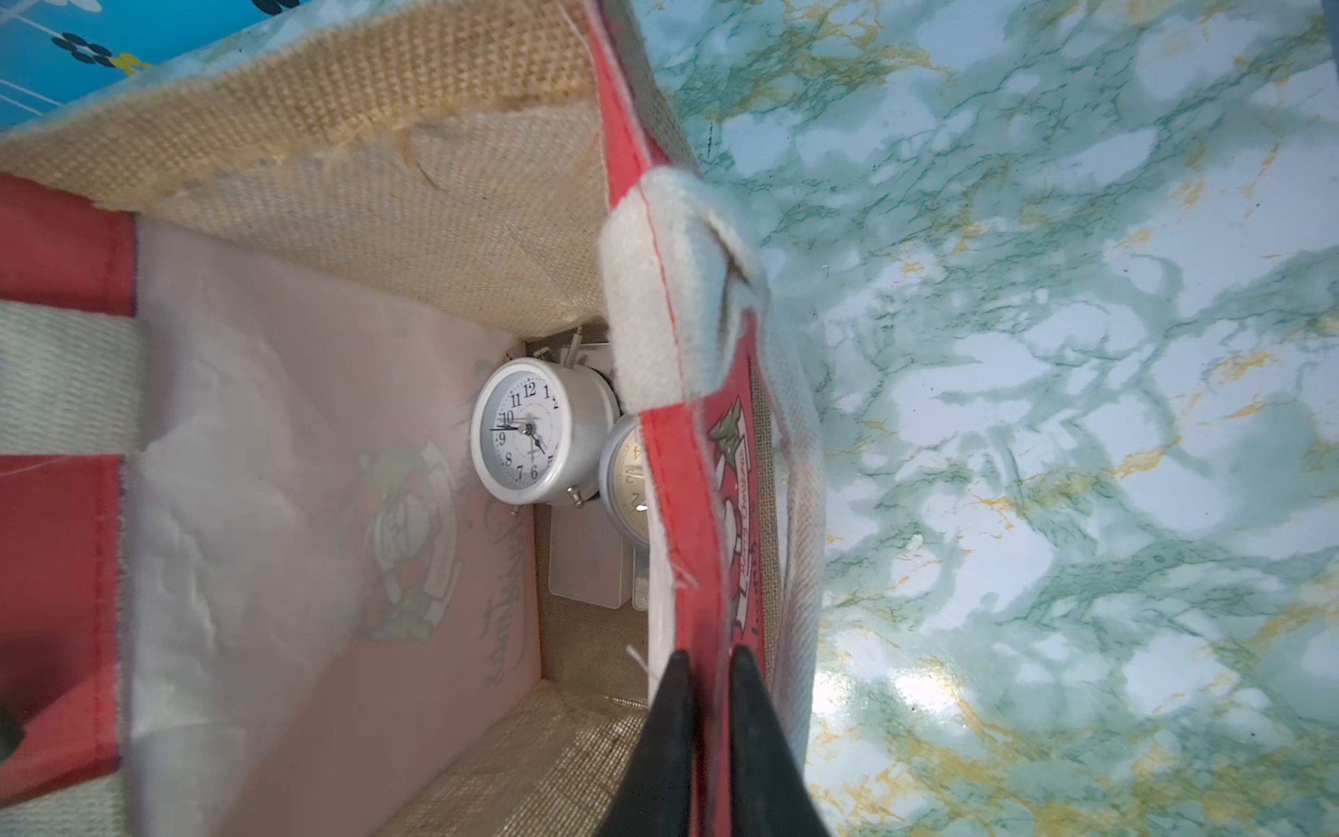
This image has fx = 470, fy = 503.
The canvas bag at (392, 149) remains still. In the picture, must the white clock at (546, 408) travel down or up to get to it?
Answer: Up.
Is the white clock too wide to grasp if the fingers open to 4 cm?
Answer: Yes.
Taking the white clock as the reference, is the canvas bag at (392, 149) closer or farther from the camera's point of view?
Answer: Closer.
